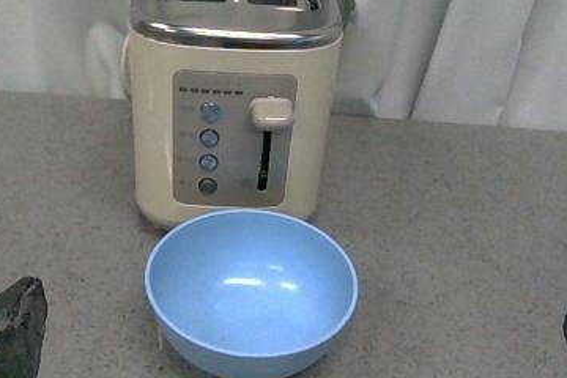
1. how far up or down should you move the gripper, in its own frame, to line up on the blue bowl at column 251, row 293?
It's 9.0 inches down.
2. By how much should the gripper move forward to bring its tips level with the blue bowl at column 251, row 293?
11.1 inches or so.
